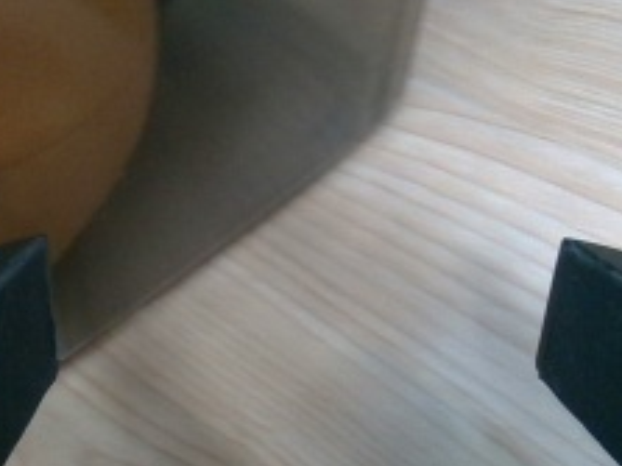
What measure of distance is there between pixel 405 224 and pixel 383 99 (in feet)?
0.121

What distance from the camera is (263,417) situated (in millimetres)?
124

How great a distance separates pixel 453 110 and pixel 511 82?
0.75 inches

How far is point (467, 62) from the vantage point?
0.588 feet

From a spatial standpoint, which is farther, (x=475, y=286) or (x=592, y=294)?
(x=475, y=286)

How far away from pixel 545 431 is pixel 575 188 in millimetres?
61

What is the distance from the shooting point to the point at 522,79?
17.4 centimetres

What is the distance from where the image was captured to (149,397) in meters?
0.127

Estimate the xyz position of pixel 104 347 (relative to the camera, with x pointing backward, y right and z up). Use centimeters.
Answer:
(-13.4, -4.7, -2.6)

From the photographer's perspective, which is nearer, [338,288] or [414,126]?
[338,288]

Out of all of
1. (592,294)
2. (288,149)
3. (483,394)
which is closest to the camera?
(592,294)

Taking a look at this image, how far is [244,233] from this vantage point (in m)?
0.150

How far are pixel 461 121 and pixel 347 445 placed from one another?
9.1 centimetres

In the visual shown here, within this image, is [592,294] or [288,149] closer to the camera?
[592,294]

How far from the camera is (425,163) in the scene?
0.160 m

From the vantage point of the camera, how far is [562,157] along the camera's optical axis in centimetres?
15.8

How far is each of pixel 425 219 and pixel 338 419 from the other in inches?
2.10

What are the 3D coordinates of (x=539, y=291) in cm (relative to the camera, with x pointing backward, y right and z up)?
(-13.8, 4.9, -1.3)

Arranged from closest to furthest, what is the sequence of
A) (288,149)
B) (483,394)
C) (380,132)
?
(483,394), (288,149), (380,132)

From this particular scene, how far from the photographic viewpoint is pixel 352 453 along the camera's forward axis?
11.9 centimetres

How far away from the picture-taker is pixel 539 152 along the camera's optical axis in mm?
160

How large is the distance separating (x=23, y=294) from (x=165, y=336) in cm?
6.0

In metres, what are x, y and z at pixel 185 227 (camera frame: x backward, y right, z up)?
(-0.138, -0.029, 0.001)
